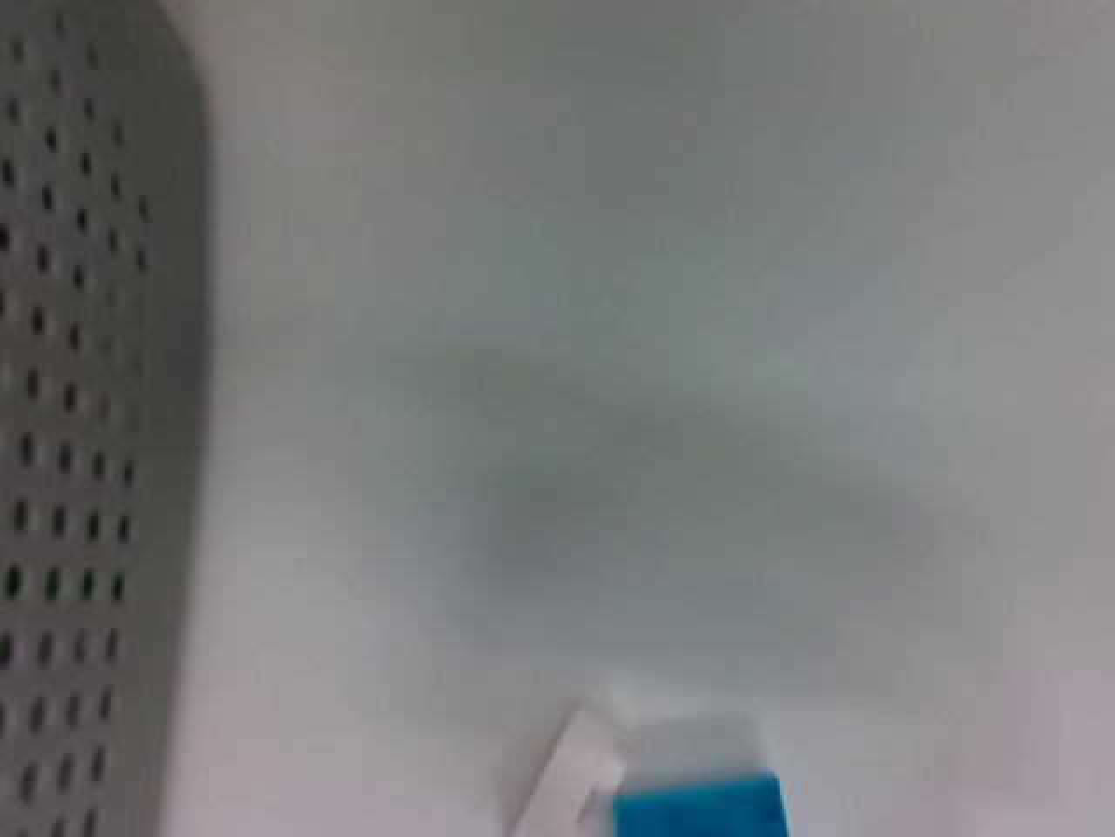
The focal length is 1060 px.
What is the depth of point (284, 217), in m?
0.239
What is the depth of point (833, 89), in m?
0.229
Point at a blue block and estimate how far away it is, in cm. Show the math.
Position in the image: (741, 806)
Edges: (614, 806), (783, 806)
Apparent size = 783 - 614 = 169 px
Actual size ≈ 3.2 cm
Depth = focal length · actual size / apparent size = 1060 · 3.2 / 169 = 20.1 cm
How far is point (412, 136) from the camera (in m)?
0.239
